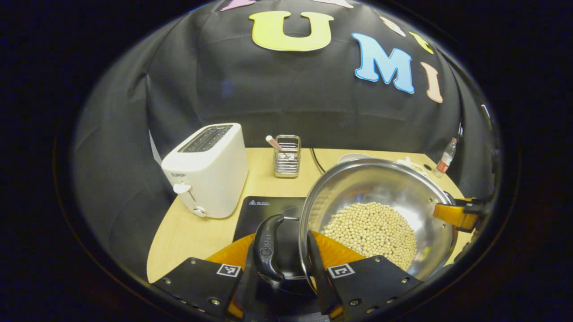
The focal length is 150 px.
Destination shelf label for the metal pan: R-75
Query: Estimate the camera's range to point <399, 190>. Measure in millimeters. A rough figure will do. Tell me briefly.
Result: Point <399, 190> lies at roughly 215mm from the camera.
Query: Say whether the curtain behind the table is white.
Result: No, the curtain behind the table is black.
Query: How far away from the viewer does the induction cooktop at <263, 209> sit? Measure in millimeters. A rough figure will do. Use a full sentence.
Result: Along the camera's viewing axis, the induction cooktop at <263, 209> is 261mm out.
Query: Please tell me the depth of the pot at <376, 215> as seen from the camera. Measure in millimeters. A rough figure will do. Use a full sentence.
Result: The z-distance from the camera to the pot at <376, 215> is 202mm.
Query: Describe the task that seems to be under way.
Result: A gripper seems to be handling a metal pan of pale, round bean-like pieces.
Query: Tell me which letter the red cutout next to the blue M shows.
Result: The cutout is peach, showing an I.
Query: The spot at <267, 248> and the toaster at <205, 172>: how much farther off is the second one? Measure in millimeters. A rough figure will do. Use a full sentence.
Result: The distance from the camera to the toaster at <205, 172> exceeds that to the spot at <267, 248> by 107mm.
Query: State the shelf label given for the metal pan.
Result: R-75
